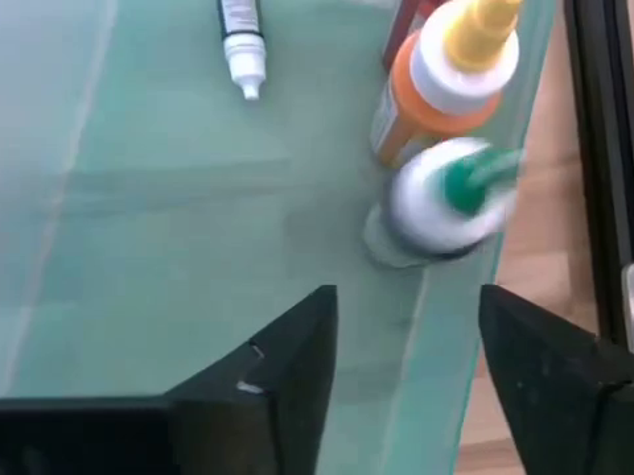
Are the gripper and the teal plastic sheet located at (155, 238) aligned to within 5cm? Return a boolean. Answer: False
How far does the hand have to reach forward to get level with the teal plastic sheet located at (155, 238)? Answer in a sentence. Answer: Ignoring sideways offset, the teal plastic sheet located at (155, 238) is ahead of the fingertips along the tool axis by 8.6cm.
